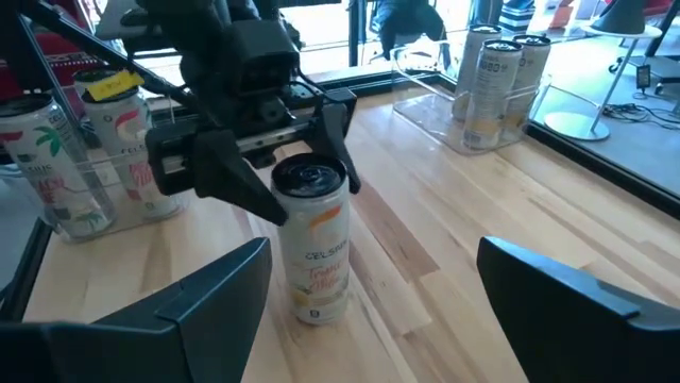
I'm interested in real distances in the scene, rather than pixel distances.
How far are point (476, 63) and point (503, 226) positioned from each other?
0.847 ft

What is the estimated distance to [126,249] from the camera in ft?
1.31

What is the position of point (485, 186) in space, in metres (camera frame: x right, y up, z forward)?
(0.197, 0.006, 0.490)

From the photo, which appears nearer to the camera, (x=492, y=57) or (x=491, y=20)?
(x=492, y=57)

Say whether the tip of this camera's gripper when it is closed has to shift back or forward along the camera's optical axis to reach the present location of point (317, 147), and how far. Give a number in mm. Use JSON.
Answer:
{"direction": "forward", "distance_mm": 200}

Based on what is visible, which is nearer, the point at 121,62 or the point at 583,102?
the point at 121,62

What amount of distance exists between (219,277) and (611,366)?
77mm

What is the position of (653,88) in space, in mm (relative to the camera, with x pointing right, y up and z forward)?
(2563, 851, 2849)

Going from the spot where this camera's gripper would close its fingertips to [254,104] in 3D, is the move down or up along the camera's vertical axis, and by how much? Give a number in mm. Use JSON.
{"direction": "up", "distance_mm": 88}

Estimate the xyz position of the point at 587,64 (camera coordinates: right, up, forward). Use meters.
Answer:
(2.394, 1.259, 3.400)

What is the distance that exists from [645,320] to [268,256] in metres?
0.09

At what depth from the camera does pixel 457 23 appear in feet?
12.79

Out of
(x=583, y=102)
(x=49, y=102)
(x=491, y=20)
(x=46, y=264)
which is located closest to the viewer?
(x=49, y=102)

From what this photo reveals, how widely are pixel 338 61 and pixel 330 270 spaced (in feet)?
11.09

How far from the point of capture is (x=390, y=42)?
2.97m

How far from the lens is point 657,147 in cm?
220.0

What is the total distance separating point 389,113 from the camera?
0.68m

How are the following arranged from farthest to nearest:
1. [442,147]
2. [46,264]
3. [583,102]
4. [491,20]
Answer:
[491,20]
[583,102]
[442,147]
[46,264]

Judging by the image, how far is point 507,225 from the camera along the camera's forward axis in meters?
0.43

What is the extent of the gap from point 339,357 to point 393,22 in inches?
118.17

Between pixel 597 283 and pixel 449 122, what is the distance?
56.9 cm

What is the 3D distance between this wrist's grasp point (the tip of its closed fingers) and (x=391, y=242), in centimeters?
30.2

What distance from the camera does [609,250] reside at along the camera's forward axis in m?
0.39

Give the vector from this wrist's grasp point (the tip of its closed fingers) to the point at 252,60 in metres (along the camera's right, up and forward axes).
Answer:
(-0.077, 0.111, 0.134)

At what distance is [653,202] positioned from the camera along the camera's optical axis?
0.45 meters

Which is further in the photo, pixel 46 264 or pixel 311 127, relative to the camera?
pixel 46 264

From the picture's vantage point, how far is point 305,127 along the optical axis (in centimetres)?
30.8
